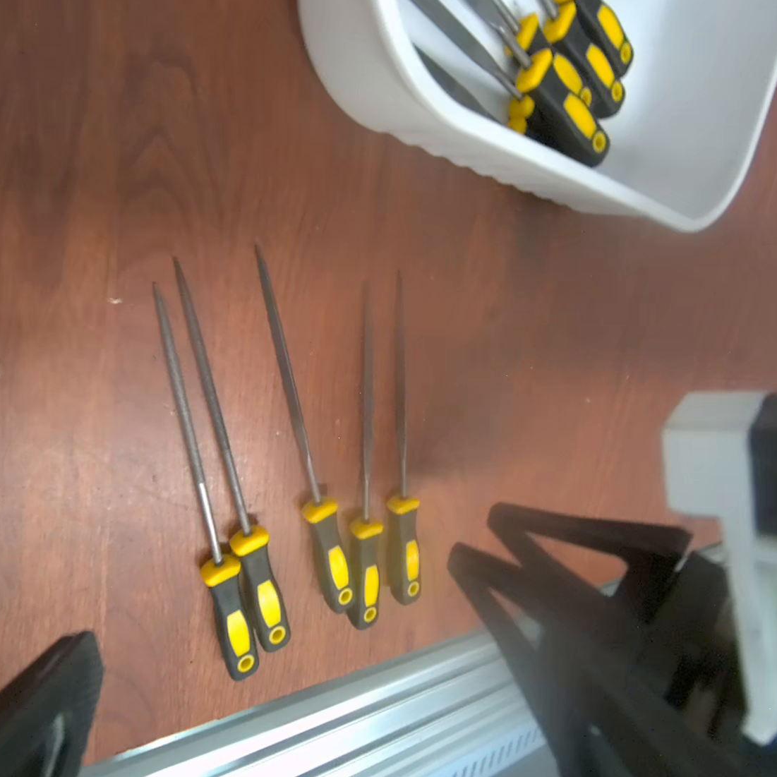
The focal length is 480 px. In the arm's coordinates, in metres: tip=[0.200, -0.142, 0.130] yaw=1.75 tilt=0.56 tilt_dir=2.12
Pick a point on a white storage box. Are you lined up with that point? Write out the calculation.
White storage box: pixel (706, 17)
Where the gripper would land: (173, 436)
Offset right in the picture ≈ 0.286 m
Offset up in the picture ≈ 0.178 m
Picture right, in the arm's axes = (cos(yaw), sin(yaw)) = (cos(1.75), sin(1.75)) = (-0.178, 0.984)
Picture up, in the arm's axes = (-sin(yaw), cos(yaw)) = (-0.984, -0.178)
Move = offset right × picture right + offset up × picture up = 0.286 × (-0.178, 0.984) + 0.178 × (-0.984, -0.178) = (-0.226, 0.250) m
Target = tip + move = (0.200, -0.142) + (-0.226, 0.250) = (-0.026, 0.108) m
Distance to move = √((-0.226)² + 0.250²) = 0.337 m
Lined up (within 0.02 m)? 0.337 ≥ 0.02, so no
